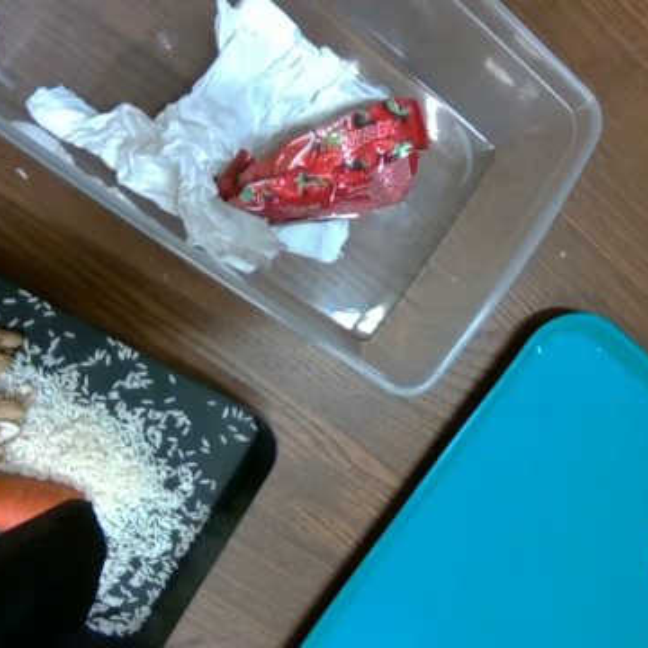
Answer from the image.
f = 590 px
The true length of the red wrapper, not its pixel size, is 11.4 cm.
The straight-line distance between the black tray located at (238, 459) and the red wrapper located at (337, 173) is 18.8 cm.
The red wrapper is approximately 4.8 cm in width.
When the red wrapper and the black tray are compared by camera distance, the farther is the black tray.
